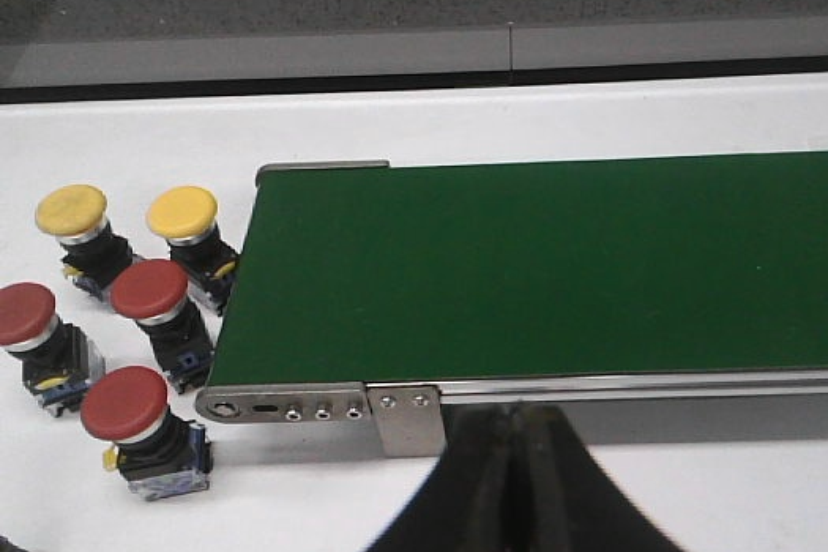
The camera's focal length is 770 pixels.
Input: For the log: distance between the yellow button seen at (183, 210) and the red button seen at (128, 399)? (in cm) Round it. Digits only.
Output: 12
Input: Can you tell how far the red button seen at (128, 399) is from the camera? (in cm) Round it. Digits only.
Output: 36
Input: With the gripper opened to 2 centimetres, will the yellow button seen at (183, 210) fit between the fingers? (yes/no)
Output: no
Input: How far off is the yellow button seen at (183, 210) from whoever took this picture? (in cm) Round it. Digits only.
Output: 43
